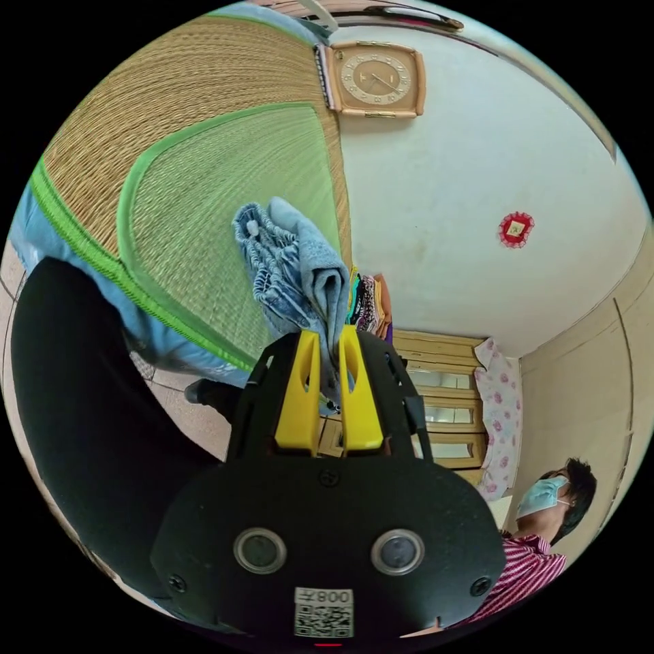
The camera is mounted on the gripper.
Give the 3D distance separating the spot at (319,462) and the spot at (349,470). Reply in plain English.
About 0.4 inches, straight-line.
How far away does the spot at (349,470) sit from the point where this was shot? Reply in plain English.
About 1.9 inches from the camera.
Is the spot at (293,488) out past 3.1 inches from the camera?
Nope
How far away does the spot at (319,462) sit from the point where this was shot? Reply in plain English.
Roughly 2.0 inches from the viewpoint.
